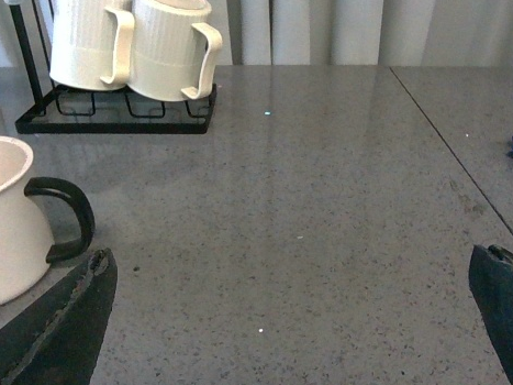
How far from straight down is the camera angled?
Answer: about 55 deg
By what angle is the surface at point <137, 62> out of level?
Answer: about 85 deg
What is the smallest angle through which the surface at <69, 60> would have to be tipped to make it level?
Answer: about 81 deg
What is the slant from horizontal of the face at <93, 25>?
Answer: about 84 deg
